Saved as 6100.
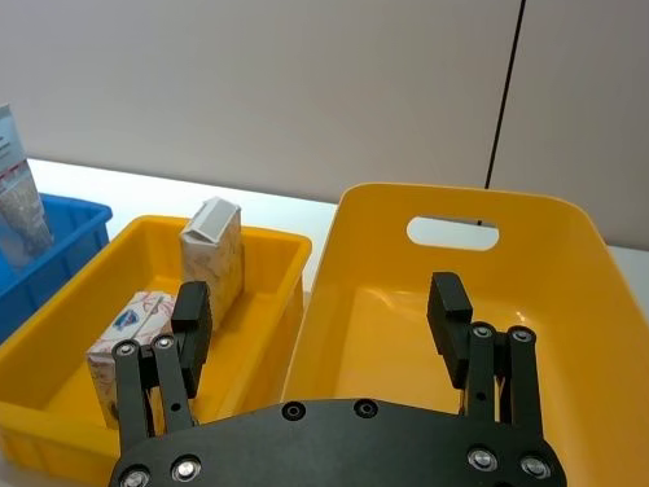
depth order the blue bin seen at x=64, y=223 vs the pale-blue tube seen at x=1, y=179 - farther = The blue bin.
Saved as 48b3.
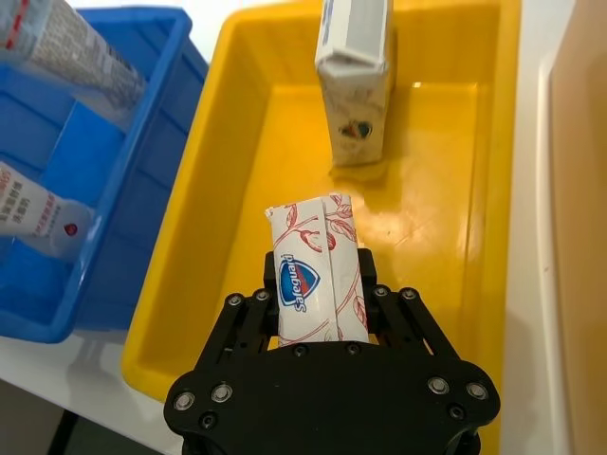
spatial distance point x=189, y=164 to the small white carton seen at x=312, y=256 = 11.2 centimeters.
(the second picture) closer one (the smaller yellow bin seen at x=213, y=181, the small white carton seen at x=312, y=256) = The small white carton.
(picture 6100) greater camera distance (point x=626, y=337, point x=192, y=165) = Point x=192, y=165.
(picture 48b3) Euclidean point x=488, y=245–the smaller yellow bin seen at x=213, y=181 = 16.6 centimeters.
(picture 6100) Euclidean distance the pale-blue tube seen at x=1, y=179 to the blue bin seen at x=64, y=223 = 9.0 centimeters.
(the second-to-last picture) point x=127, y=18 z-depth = 61.5 centimeters.
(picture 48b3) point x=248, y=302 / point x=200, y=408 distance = 5.4 centimeters.
